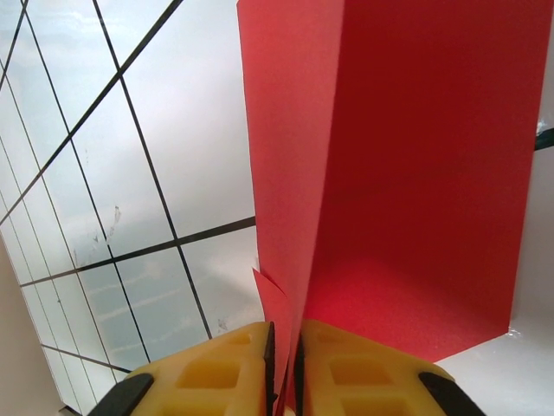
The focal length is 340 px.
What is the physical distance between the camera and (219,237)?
16.8 cm

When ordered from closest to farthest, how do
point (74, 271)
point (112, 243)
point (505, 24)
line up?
1. point (505, 24)
2. point (112, 243)
3. point (74, 271)

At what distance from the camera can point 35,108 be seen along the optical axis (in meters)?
0.294

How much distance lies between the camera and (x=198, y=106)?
0.154 m

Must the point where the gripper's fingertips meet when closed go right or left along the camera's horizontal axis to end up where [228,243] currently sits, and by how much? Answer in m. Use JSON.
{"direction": "left", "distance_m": 0.025}

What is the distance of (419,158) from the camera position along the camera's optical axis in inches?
3.67

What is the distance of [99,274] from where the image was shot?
29.1 cm

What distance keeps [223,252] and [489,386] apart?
0.116 m

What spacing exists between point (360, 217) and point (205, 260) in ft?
0.329

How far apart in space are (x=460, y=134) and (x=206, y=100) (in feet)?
0.341

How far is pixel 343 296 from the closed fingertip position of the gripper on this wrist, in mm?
33

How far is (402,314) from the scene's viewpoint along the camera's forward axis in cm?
10.8

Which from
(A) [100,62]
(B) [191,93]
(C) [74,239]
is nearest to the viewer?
(B) [191,93]

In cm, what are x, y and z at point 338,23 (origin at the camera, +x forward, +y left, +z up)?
(9.6, -1.8, 5.3)

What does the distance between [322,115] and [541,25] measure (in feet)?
0.182

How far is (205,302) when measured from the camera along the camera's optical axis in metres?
0.191

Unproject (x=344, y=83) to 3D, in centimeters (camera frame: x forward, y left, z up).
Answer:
(9.9, -2.0, 3.7)

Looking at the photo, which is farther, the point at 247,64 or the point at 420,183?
the point at 247,64

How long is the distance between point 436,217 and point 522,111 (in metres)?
0.033

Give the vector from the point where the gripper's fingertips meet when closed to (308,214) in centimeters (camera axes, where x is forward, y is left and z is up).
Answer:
(2.7, -0.9, 3.3)

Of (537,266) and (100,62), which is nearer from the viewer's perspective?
(537,266)

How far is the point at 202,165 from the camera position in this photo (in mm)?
162

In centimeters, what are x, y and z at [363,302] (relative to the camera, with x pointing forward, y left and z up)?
(11.5, -2.9, -3.1)

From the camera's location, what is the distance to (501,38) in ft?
0.255

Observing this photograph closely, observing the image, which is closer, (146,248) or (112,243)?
(146,248)

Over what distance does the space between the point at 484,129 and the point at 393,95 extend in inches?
0.95

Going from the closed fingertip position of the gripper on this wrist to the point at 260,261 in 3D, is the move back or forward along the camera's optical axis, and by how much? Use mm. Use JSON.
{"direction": "forward", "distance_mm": 59}
